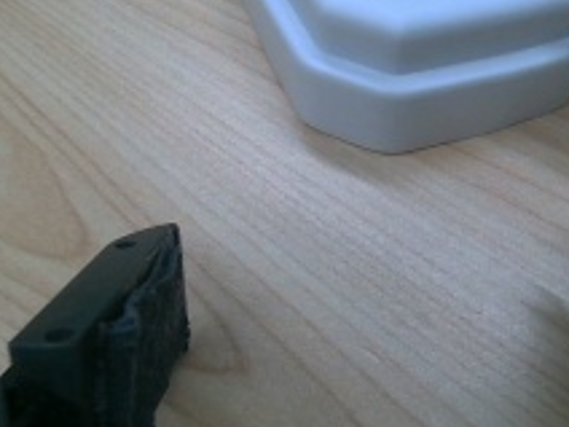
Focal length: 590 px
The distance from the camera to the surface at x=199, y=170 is 5.0 in.
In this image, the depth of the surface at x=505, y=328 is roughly 4.1 in.
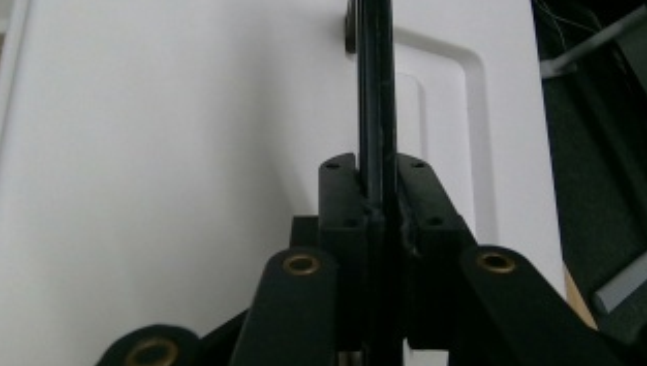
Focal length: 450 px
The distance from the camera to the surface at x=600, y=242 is 56.3 in.
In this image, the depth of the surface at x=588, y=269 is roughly 53.9 in.
